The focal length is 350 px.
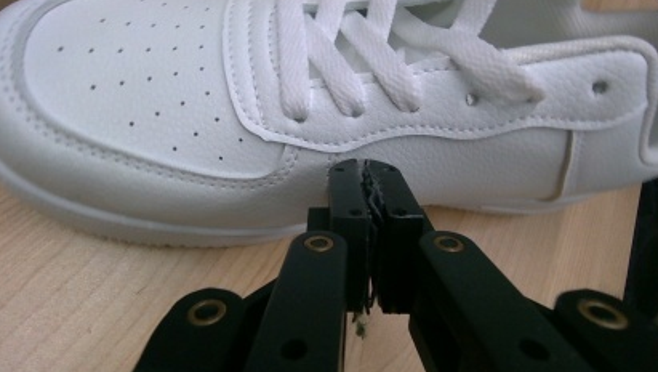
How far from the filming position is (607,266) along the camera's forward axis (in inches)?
8.56

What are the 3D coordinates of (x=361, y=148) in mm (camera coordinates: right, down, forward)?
(12, -14, 126)

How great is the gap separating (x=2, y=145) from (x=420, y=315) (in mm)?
135

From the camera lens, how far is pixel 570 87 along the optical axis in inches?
5.05

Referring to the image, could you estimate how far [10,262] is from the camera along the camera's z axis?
0.121m

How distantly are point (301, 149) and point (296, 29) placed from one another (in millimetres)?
42

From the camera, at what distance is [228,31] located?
12.2 centimetres

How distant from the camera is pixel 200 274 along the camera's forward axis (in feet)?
0.458

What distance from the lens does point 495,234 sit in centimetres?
19.5

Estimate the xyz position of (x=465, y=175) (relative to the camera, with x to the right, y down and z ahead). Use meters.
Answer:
(0.057, -0.004, 0.145)

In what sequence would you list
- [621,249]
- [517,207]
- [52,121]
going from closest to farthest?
[52,121] < [517,207] < [621,249]

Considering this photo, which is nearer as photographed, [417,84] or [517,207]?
[417,84]

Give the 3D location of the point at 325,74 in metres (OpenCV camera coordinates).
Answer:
(-0.001, -0.038, 0.119)

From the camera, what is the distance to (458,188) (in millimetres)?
151

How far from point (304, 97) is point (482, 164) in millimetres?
78

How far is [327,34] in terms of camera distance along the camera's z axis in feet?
0.408

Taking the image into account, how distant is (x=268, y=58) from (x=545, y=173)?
0.407 ft

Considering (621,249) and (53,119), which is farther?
(621,249)

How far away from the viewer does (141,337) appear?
0.126m

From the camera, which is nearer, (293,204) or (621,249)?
(293,204)

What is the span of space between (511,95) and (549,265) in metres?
0.128

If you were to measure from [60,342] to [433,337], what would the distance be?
125 millimetres

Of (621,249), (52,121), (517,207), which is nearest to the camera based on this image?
(52,121)
